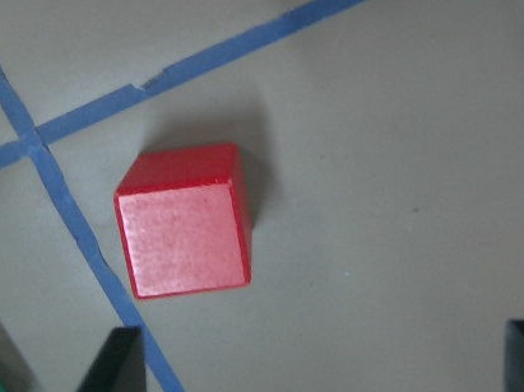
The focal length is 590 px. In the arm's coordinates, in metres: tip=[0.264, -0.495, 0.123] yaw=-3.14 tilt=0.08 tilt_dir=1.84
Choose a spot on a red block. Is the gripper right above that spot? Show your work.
Red block: at (181, 214)
Going straight down, the gripper lands at: (296, 193)
Offset right in the image ~ -0.047 m
Offset up in the image ~ 0.008 m (as if seen from straight overhead; perspective puts the point's pixel below the landing spot)
Image right, in the arm's axes = (cos(yaw), sin(yaw)) = (cos(-3.14), sin(-3.14)) = (-1.000, -0.002)
Image up, in the arm's axes = (-sin(yaw), cos(yaw)) = (0.002, -1.000)
Move = offset right * image right + offset up * image up = -0.047 * (-1.000, -0.002) + 0.008 * (0.002, -1.000) = (0.047, -0.008) m
Goal = tip + move = (0.264, -0.495) + (0.047, -0.008) = (0.311, -0.503) m
Length of the move = sqrt(0.047**2 + (-0.008)**2) = 0.048 m
Lined up (within 0.02 m)? 0.048 >= 0.02, so no
